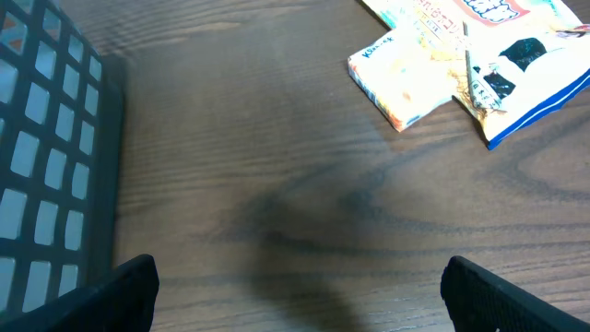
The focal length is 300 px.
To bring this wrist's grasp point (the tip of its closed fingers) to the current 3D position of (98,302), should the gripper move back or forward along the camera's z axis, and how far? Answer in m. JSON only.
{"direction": "back", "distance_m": 0.025}

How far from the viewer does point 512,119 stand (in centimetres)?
21.8

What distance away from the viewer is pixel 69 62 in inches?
8.81

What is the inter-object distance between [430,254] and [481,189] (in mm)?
62

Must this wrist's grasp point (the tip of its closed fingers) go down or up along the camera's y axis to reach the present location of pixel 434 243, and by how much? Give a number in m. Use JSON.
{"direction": "down", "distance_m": 0.020}

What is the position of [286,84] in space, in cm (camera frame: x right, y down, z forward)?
(-1.0, -7.6, 27.8)

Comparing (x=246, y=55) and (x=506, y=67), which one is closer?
(x=506, y=67)

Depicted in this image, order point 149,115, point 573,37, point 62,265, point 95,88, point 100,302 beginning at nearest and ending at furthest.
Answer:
point 100,302 → point 62,265 → point 573,37 → point 95,88 → point 149,115

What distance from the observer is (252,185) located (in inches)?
9.74

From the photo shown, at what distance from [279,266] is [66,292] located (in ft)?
0.451

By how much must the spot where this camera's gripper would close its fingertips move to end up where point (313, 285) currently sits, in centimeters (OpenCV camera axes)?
(1.3, 5.1, 11.8)

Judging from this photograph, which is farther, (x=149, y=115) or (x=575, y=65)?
(x=149, y=115)

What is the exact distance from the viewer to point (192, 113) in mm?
284

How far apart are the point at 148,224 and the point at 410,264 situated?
0.209m

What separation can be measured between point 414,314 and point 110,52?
390 mm

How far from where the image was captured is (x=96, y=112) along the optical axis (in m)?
0.248

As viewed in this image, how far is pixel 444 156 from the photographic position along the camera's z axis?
0.755ft

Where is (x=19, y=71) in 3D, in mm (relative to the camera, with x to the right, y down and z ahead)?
(-166, -57, 178)

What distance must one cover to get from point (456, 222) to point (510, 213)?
1.45 inches

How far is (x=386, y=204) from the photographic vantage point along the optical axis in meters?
0.225

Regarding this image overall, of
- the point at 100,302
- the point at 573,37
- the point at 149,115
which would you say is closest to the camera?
the point at 100,302

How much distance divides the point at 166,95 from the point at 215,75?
53 millimetres

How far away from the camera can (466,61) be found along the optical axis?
223 mm

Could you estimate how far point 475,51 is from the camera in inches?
8.65

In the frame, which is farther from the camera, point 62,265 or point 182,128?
point 182,128

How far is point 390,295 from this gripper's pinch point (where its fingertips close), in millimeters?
137

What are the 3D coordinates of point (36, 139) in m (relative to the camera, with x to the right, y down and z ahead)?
(-0.161, -0.017, 0.183)
